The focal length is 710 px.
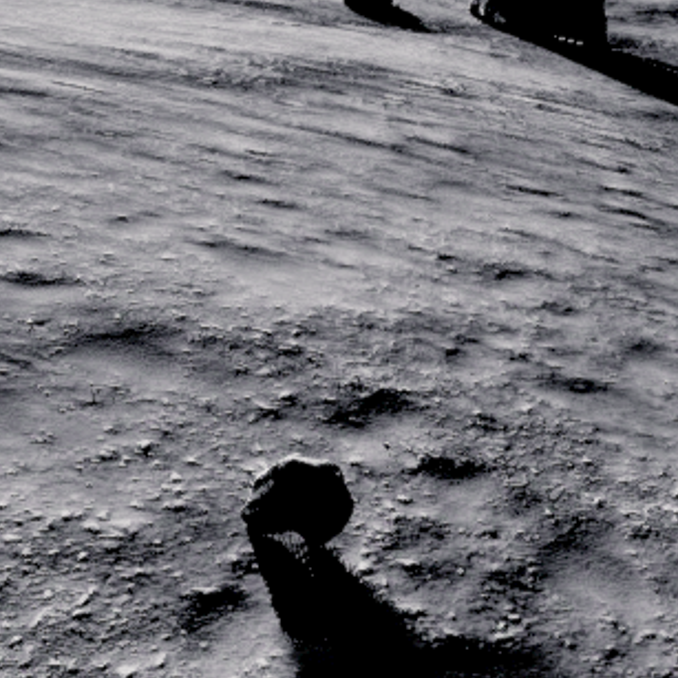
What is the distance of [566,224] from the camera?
12536mm

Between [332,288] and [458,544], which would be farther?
[332,288]

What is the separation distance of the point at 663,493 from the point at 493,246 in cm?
557

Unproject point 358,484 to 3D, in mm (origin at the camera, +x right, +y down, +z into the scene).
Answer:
(168, 1132, 5354)

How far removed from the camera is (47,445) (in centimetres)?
507

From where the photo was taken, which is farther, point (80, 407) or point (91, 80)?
point (91, 80)

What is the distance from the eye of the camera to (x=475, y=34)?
40.2 m

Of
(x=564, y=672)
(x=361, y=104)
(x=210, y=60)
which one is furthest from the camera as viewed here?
(x=210, y=60)

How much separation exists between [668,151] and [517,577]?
67.2ft

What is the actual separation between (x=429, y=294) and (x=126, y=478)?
15.6ft

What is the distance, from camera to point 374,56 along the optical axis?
26817 millimetres

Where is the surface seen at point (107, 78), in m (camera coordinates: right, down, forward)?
(-4.29, -4.84, 15.50)

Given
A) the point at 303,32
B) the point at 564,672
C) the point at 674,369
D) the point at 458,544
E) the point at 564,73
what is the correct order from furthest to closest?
the point at 564,73 → the point at 303,32 → the point at 674,369 → the point at 458,544 → the point at 564,672

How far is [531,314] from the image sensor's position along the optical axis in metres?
8.71

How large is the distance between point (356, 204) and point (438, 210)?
1421mm

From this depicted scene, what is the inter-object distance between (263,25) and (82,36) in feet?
35.6

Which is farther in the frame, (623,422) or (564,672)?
(623,422)

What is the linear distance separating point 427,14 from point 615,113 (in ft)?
70.3

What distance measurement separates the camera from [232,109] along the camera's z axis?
49.6ft

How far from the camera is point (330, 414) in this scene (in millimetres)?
6100

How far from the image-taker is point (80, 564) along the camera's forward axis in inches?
164

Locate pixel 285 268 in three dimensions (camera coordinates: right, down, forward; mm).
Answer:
(-546, -748, 8540)

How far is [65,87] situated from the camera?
45.3ft
